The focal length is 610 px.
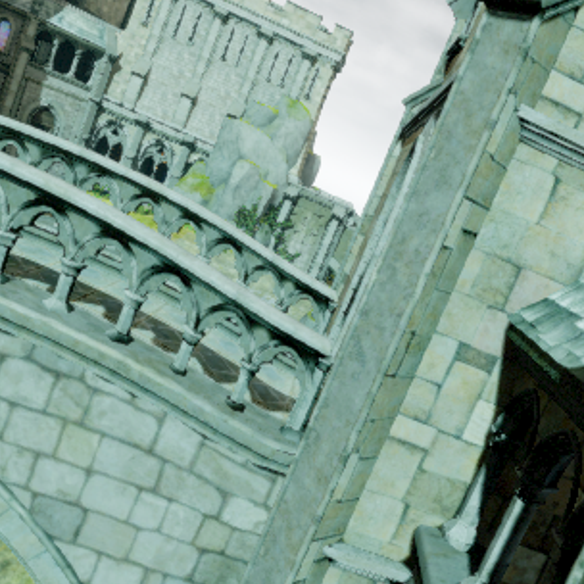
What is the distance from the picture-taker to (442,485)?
6.25 meters

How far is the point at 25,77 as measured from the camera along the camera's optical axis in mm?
40988

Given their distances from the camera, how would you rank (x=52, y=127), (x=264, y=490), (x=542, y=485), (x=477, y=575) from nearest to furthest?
(x=542, y=485), (x=477, y=575), (x=264, y=490), (x=52, y=127)

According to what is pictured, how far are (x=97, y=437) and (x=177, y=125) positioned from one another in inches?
1541

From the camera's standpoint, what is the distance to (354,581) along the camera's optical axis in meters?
6.52

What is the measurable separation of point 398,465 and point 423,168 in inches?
119

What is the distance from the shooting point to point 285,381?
9248 millimetres

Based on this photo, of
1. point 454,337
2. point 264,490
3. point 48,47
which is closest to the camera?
point 454,337

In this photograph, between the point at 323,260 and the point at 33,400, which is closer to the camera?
the point at 33,400

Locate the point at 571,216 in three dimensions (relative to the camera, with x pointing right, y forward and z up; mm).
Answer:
(2745, 5642, 746)

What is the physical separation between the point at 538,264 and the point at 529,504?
2283 mm

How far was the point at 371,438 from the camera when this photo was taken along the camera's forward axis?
19.8 feet

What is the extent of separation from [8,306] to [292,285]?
4.21m

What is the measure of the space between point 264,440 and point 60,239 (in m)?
2.88

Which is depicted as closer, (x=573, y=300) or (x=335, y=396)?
(x=573, y=300)

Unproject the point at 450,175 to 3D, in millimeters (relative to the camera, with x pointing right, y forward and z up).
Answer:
(1448, 5379, 1049)

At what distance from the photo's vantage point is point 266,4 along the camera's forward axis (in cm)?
4193

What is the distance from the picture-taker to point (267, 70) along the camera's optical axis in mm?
42823

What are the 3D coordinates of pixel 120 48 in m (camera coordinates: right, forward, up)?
(-10.92, 43.44, 16.12)

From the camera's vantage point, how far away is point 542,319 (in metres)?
5.28

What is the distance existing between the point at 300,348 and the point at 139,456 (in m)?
1.99

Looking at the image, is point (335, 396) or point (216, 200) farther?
point (216, 200)

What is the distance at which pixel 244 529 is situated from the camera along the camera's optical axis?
6.80 m
